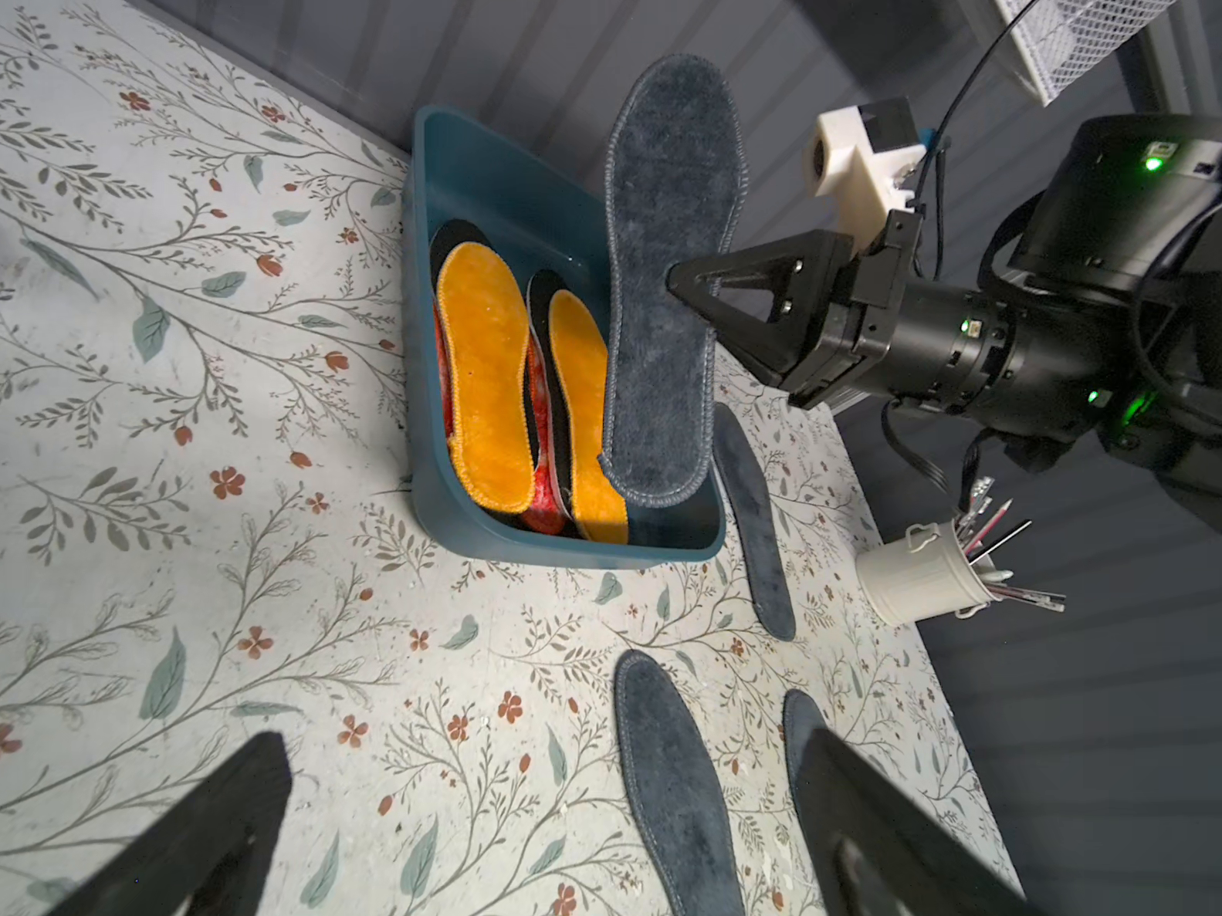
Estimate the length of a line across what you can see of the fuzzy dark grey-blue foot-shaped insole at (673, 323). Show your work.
Actual size: about 24.5 cm
Endpoints: (671, 505), (676, 55)
Apparent size = sqrt((676 - 671)^2 + (505 - 55)^2) = 450 px
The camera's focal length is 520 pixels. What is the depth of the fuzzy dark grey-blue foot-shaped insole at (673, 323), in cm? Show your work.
Depth = focal length * actual size / apparent size = 520 * 24.5 / 450 = 28.3 cm
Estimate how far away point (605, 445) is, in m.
0.279
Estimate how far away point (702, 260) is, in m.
0.279
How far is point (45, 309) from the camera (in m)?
0.254
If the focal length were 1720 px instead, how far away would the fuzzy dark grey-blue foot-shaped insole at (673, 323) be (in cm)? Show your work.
Depth = focal length * actual size / apparent size = 1720 * 24.5 / 450 = 93.6 cm
